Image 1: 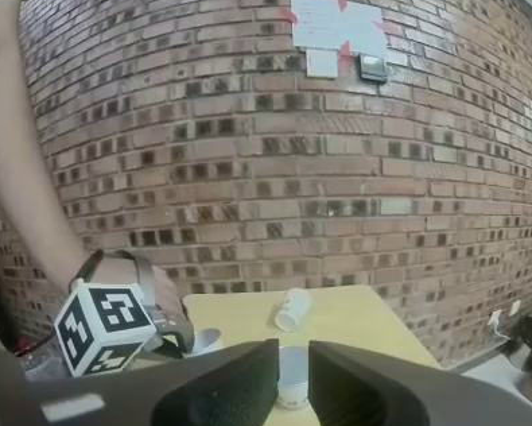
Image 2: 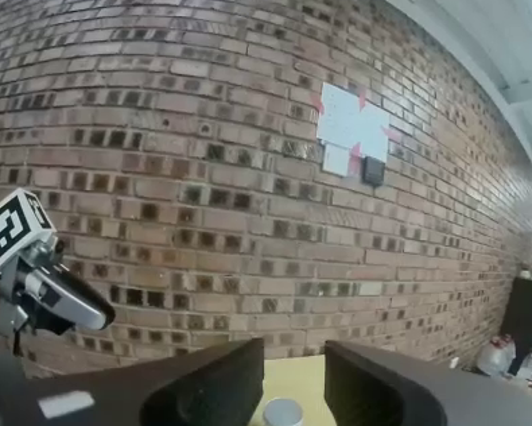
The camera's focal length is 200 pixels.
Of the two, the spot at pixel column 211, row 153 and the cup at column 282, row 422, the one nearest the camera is the cup at column 282, row 422.
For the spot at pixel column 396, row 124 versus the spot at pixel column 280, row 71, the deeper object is the spot at pixel column 396, row 124.
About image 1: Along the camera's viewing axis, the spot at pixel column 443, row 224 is 22.3 inches out.
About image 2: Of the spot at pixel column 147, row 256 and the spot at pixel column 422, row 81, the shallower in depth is the spot at pixel column 147, row 256.
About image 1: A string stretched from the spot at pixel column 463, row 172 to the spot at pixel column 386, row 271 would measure 18.7 inches.
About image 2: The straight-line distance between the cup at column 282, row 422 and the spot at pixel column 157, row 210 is 22.3 inches.
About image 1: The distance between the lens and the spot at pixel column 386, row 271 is 23.6 inches.
